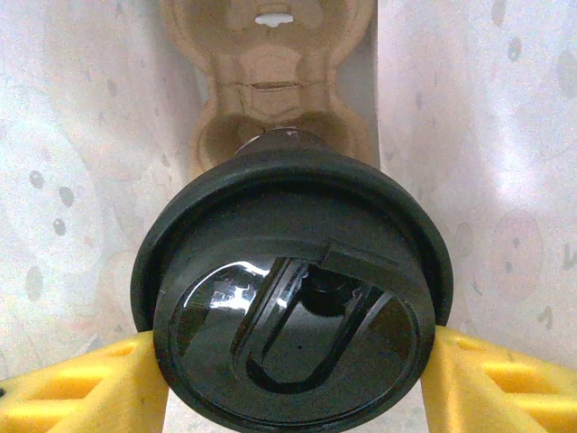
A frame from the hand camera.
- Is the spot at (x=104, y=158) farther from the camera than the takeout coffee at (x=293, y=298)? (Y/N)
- Y
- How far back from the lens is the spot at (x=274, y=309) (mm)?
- around 77 mm
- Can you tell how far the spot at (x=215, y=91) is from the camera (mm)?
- around 178 mm
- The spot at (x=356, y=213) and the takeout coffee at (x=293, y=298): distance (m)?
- around 0.024 m
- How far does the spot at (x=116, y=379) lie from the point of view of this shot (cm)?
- around 6.8 cm
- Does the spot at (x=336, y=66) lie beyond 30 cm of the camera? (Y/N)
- N
